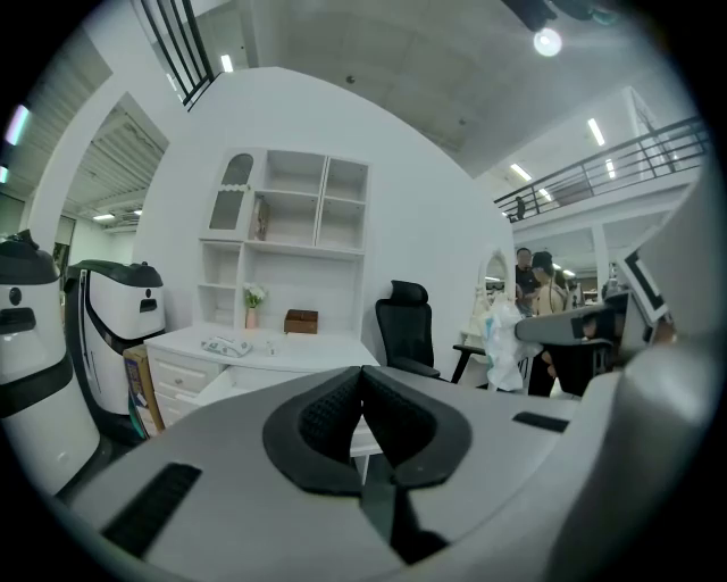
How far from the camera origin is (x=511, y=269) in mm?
1681

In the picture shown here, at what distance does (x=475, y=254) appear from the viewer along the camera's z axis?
1.511m

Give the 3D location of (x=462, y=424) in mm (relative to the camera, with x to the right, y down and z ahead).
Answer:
(37, 49, 47)

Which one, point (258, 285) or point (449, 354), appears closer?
point (258, 285)

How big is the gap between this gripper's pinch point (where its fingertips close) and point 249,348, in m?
0.668

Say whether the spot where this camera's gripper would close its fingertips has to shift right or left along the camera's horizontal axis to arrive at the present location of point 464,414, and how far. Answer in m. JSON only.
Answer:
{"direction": "right", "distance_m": 0.032}

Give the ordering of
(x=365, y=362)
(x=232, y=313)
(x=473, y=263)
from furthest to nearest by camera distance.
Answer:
(x=473, y=263), (x=232, y=313), (x=365, y=362)

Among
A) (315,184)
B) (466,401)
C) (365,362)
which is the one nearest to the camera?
(466,401)

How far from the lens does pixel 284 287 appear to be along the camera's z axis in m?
1.085

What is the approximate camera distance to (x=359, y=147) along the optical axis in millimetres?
1202

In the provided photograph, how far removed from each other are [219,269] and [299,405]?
51.11 inches

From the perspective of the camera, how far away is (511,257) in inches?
66.79

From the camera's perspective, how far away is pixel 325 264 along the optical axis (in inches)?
45.54

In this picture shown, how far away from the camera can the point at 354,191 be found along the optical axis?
1196 millimetres

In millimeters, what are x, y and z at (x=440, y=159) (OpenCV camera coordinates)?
(822, -1339, 1444)

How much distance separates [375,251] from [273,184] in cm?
90.1

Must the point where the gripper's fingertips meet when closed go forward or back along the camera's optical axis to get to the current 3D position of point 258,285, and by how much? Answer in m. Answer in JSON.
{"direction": "forward", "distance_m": 0.790}

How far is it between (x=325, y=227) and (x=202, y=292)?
890 mm

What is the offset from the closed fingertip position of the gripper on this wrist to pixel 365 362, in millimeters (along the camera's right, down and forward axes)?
(8, 243, 544)

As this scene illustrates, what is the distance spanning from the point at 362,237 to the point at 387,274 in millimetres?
395

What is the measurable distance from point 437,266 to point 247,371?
1454mm

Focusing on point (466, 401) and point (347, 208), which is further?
point (347, 208)

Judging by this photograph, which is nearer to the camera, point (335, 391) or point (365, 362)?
point (335, 391)

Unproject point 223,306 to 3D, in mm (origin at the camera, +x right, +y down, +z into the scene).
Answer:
(-933, 124, 973)

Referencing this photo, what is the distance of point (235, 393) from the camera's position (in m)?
0.466

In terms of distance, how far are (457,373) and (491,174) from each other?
5704 millimetres

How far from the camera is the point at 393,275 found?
1275mm
